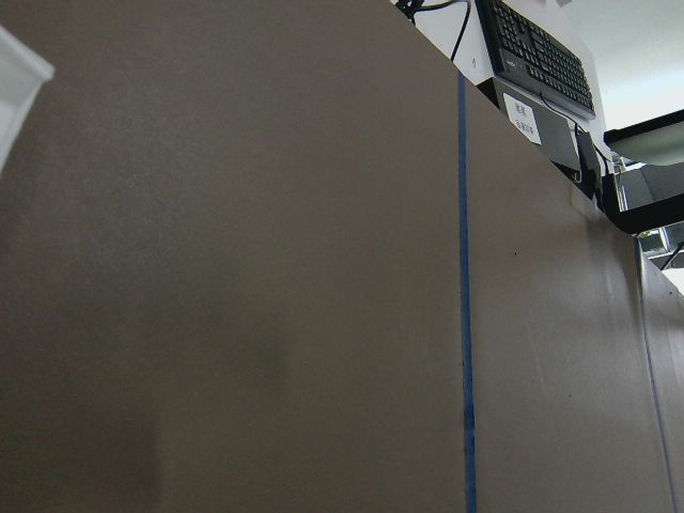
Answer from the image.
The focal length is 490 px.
Of the spot at pixel (57,144) and the spot at pixel (656,386), the more remote from the camera is the spot at pixel (656,386).
Relative to the camera, the spot at pixel (630,333) sits at a depth of 56.4 centimeters.
The range from the camera to the spot at pixel (585,168) is 76.1 centimeters.
From the lens, the spot at pixel (251,423) is about 19.3 centimeters away.
The distance separating the spot at pixel (630,333) and the spot at pixel (97,379) is roughly 57.6 centimeters.
Between the spot at pixel (195,347) and the spot at pixel (97,379), the one lying at greater depth is the spot at pixel (195,347).
Taking depth into account, the spot at pixel (195,347) and the spot at pixel (57,144) are 8.5 centimeters apart.
